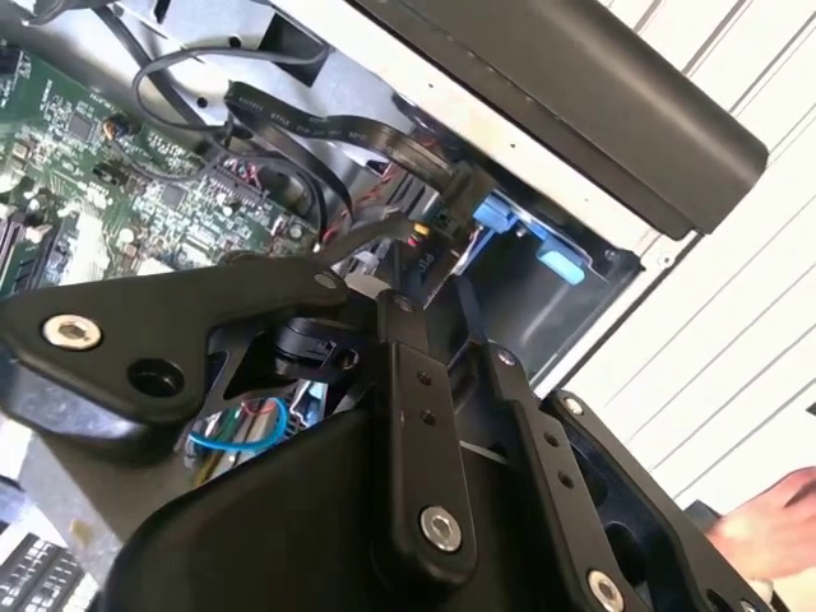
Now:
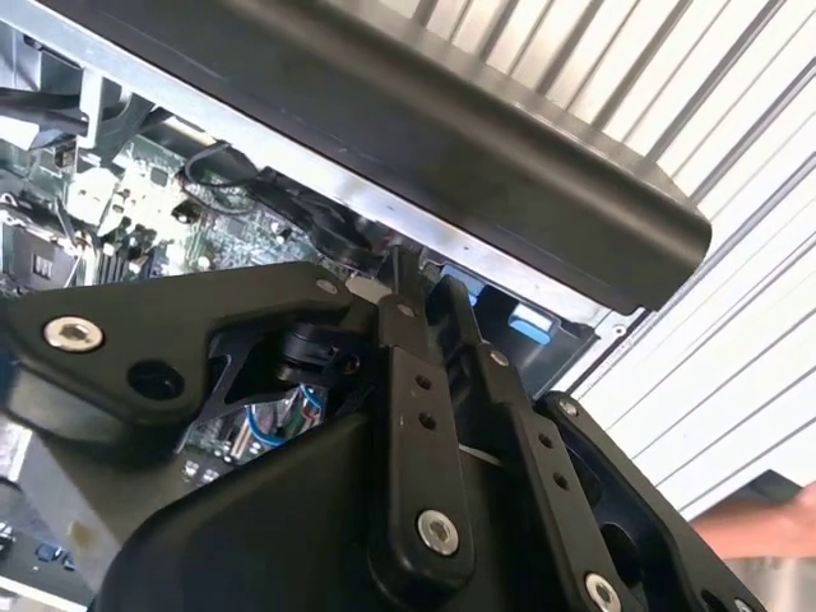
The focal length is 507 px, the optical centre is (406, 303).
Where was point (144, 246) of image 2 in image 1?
[48, 214]
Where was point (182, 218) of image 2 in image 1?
[106, 178]
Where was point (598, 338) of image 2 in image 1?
[642, 270]
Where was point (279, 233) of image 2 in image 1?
[227, 206]
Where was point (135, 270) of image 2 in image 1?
[34, 239]
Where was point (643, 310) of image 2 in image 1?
[695, 234]
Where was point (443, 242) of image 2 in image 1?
[483, 134]
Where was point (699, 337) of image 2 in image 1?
[657, 346]
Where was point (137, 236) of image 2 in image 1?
[40, 199]
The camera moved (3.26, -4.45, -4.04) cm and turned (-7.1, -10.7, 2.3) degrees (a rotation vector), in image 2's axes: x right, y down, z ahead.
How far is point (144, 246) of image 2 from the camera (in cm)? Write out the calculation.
In image 1: (48, 214)
Lens distortion: small
With the camera's turn undone = (48, 214) rotated by (7.1, 10.7, -2.3) degrees = (164, 172)
Disparity in y = 172 − 246 = -74 px
Pixels from centre = 172 − 303 = -131 px
Depth = (focal length × move down − pixels from centre × move ahead) ÷ disparity = (507 × (-4.45) − (-131) × (-4.04)) ÷ (-74) = (-2256.15 − 529.24) ÷ (-74) = -2785.39 ÷ (-74) = 37.6 cm
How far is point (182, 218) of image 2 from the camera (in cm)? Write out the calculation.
In image 1: (106, 178)
Lens distortion: small
With the camera's turn undone = (106, 178) rotated by (7.1, 10.7, -2.3) degrees = (209, 133)
Disparity in y = 133 − 218 = -85 px
Pixels from centre = 133 − 303 = -170 px
Depth = (focal length × move down − pixels from centre × move ahead) ÷ disparity = (507 × (-4.45) − (-170) × (-4.04)) ÷ (-85) = (-2256.15 − 686.8) ÷ (-85) = -2942.95 ÷ (-85) = 34.6 cm
